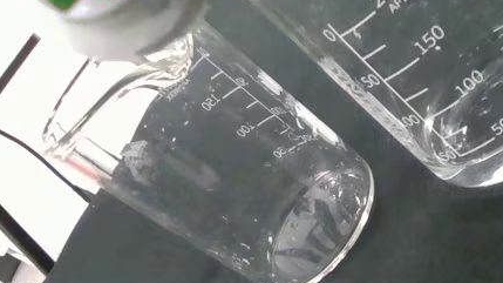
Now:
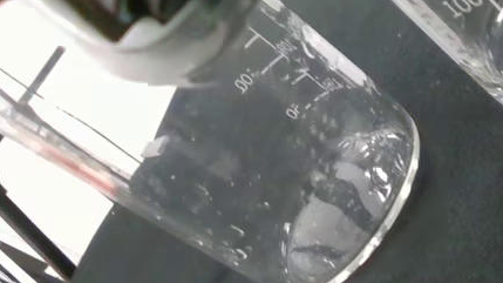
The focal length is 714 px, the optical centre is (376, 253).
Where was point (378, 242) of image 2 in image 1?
[343, 257]
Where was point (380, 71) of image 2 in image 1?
[344, 121]
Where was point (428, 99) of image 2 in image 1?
[381, 152]
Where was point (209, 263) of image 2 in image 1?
[201, 261]
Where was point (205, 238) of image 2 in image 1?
[221, 250]
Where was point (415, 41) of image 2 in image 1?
hidden
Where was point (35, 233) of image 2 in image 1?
[6, 217]
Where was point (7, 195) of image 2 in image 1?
out of view
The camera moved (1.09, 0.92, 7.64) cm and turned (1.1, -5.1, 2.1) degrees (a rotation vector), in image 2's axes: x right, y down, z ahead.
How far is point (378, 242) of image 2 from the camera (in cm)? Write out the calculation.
In image 1: (343, 257)
Lens distortion: small
With the camera's turn undone = (343, 257) rotated by (-1.1, 5.1, -2.1) degrees = (407, 271)
Parallax in x = 407 - 378 = 29 px
Pixels from centre = 407 - 376 = 31 px
Depth = (focal length × move right - pixels from centre × move ahead) / parallax = (714 × 1.09 - 31 × 7.64) / 29 = (778.26 - 236.84) / 29 = 541.42 / 29 = 18.7 cm
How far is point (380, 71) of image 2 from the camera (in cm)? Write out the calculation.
In image 1: (344, 121)
Lens distortion: small
With the camera's turn undone = (344, 121) rotated by (-1.1, 5.1, -2.1) degrees = (403, 135)
Parallax in y = 135 - 71 = 64 px
Pixels from centre = 135 - 253 = -118 px
Depth = (focal length × move down - pixels from centre × move ahead) / parallax = (714 × 0.92 - (-118) × 7.64) / 64 = (656.88 - (-901.52)) / 64 = 1558.4 / 64 = 24.4 cm
